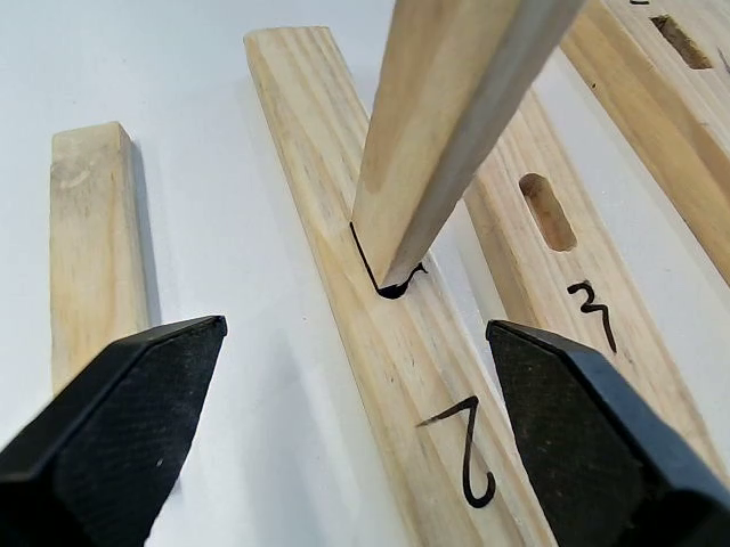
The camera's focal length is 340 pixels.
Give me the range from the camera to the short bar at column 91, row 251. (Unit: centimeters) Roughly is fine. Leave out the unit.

12

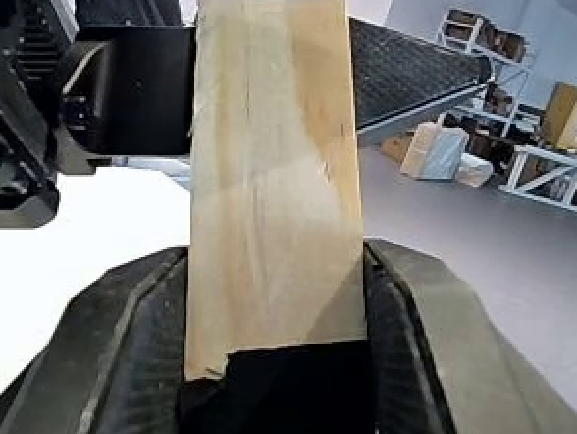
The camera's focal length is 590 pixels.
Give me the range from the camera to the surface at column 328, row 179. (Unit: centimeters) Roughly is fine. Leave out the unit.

10

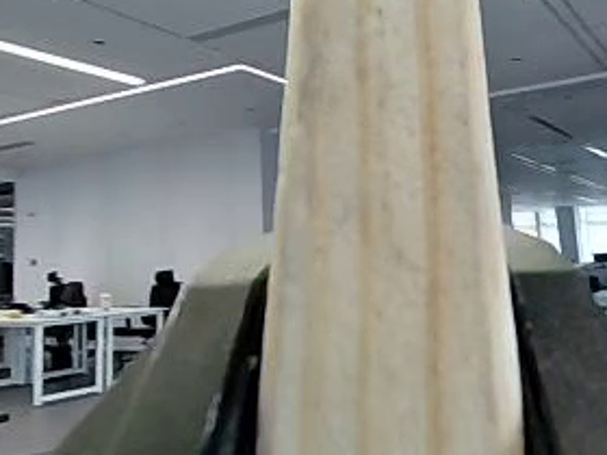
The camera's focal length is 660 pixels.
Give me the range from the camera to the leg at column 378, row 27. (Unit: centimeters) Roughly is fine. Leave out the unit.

8

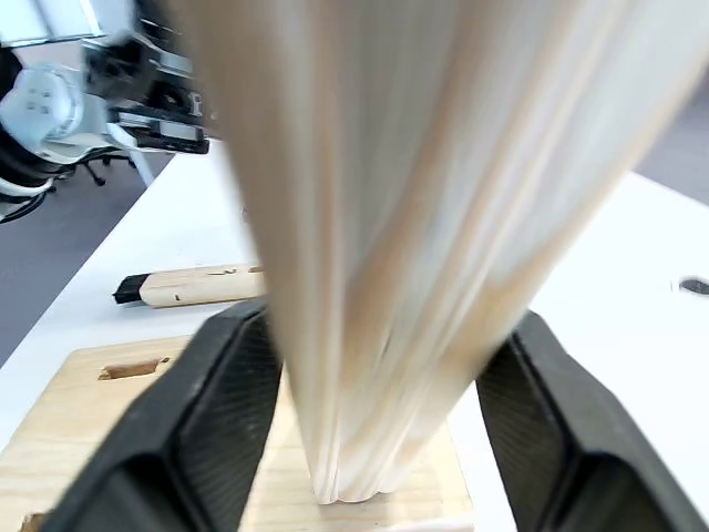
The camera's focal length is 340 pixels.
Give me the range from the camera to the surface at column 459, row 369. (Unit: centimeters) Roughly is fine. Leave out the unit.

7

